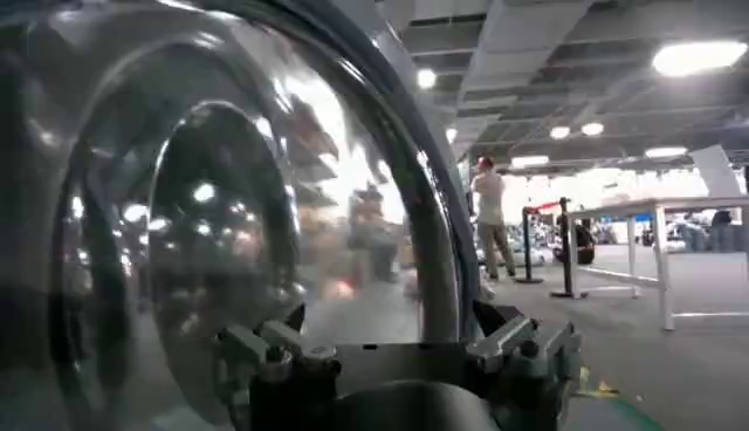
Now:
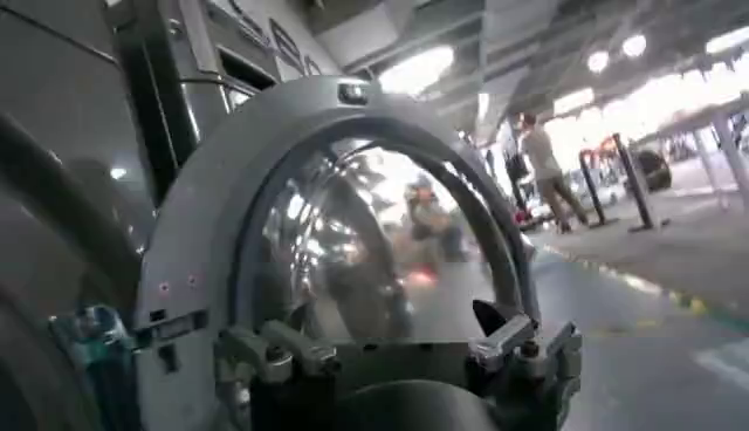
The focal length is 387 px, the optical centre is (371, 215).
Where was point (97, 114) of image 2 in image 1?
out of view
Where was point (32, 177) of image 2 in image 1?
out of view
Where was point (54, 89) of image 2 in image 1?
out of view
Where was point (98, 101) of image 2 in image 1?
out of view
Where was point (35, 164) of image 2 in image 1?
out of view
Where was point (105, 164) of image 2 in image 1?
out of view
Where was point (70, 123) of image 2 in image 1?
out of view
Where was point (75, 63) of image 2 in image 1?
out of view
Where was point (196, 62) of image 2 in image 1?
out of view
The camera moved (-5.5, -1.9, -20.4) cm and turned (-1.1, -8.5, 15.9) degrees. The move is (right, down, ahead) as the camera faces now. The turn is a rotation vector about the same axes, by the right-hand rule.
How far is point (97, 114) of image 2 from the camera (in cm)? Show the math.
Same point in image 1: out of view, so can't triangulate
Depth ~ 33.0 cm
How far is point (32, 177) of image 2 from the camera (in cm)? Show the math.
Same point in image 1: out of view, so can't triangulate
Depth ~ 26.2 cm
